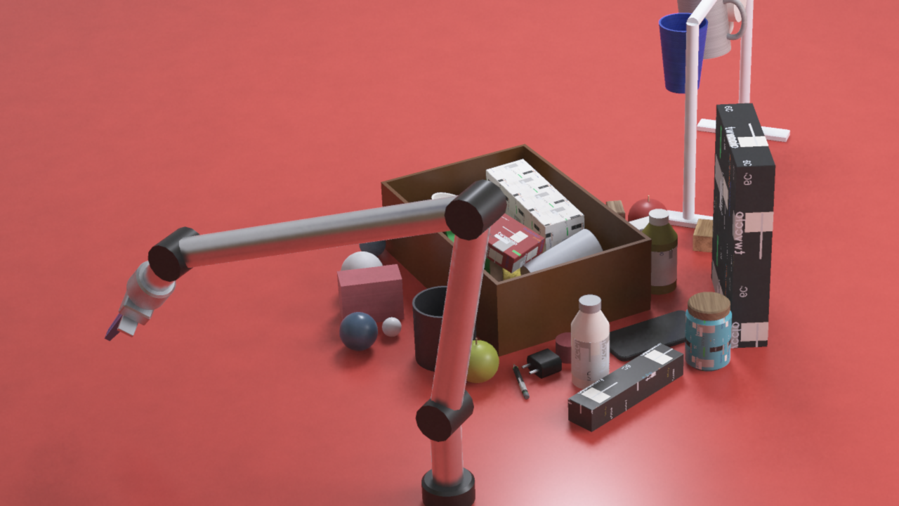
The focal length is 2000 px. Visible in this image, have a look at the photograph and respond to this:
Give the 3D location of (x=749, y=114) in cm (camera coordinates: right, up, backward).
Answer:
(43.6, 20.1, -289.5)

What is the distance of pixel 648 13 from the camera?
401.6 cm

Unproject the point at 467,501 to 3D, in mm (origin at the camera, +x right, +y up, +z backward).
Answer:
(23, -319, -2563)

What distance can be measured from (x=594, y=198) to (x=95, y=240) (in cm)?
82.6

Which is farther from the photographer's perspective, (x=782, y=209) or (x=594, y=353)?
(x=782, y=209)

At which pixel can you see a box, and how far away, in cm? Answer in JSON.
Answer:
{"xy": [513, 244], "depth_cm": 296.0}

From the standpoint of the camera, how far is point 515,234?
9.773 feet

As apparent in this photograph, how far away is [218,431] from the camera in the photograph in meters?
2.75

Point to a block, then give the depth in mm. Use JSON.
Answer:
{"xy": [371, 292], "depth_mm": 2967}

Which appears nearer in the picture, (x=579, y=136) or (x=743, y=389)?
(x=743, y=389)

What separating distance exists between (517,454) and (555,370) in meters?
0.20

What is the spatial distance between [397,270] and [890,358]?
73.2cm

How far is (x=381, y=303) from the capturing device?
2.98 meters

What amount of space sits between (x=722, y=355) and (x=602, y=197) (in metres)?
0.56

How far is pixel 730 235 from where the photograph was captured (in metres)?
2.84

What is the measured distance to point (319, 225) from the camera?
96.73 inches

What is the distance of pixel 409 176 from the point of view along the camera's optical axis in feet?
10.33

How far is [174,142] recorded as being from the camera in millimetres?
3571

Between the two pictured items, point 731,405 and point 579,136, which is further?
point 579,136
